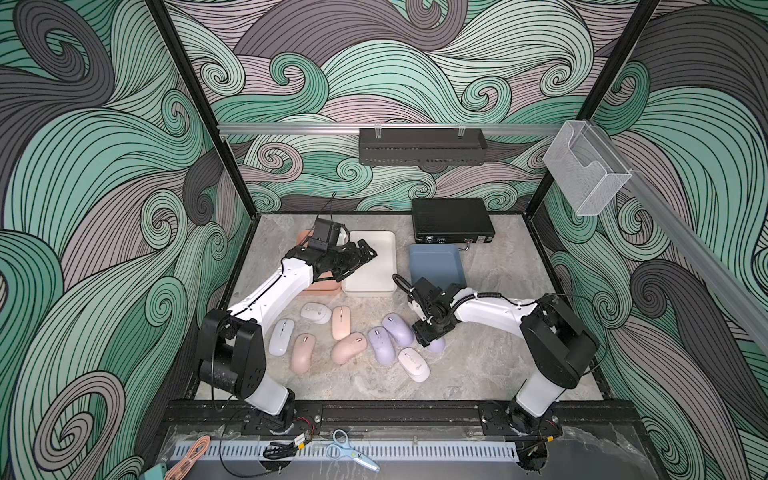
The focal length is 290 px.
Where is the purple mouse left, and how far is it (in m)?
(385, 352), 0.843 m
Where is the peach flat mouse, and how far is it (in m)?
(341, 314), 0.920 m
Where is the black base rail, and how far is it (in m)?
(396, 417), 0.764 m
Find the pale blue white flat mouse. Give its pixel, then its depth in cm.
(278, 344), 87.1 cm
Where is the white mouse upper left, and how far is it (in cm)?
(318, 313), 91.4 cm
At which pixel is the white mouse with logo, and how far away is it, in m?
(412, 362), 0.821 m
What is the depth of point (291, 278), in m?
0.56
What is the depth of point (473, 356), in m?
0.86
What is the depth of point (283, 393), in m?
0.64
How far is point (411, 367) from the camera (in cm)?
81.9
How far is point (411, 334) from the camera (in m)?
0.89
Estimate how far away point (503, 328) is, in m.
0.55
